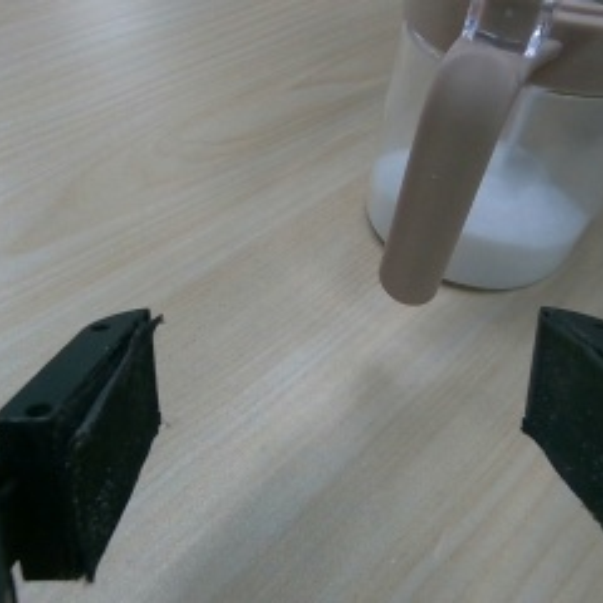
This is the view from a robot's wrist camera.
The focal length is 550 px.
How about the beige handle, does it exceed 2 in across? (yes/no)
No
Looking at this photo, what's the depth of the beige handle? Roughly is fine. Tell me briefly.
The distance from the camera to the beige handle is 4 in.
